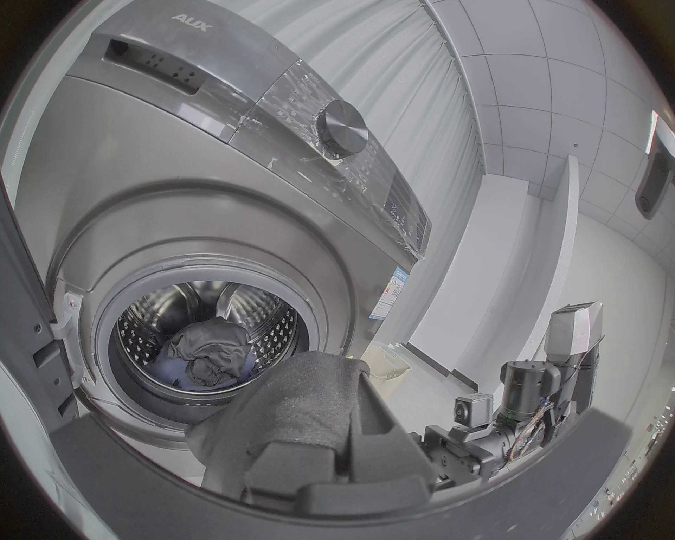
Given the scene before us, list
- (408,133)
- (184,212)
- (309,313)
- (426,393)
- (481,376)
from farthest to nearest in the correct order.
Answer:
(481,376)
(426,393)
(408,133)
(309,313)
(184,212)

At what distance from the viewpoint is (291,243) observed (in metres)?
0.203

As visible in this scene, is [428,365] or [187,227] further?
[428,365]

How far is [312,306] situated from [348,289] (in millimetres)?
66

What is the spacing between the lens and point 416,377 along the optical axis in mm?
1547

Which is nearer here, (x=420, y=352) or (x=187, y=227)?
(x=187, y=227)

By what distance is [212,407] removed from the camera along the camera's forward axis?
25.6 cm

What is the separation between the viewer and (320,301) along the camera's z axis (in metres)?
0.265

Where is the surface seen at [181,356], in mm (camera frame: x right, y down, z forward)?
(-334, 186, 292)

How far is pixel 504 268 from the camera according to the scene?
5.629ft

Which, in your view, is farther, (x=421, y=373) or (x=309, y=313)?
(x=421, y=373)

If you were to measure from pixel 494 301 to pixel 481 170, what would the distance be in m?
1.809

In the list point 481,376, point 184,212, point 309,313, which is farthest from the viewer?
point 481,376

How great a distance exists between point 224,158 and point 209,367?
0.396 meters

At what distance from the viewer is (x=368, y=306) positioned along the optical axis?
1.072 ft

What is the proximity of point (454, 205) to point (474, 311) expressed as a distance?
49.75 inches

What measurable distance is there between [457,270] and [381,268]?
232.7 centimetres

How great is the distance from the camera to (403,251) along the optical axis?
328 millimetres

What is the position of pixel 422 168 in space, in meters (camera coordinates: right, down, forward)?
(0.616, -0.727, 1.135)

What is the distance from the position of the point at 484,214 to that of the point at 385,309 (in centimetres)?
265.2

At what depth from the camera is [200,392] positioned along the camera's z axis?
26.4 centimetres

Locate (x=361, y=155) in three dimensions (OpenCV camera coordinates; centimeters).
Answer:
(2.9, -13.7, 19.6)

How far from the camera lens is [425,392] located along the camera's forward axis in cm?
132.6
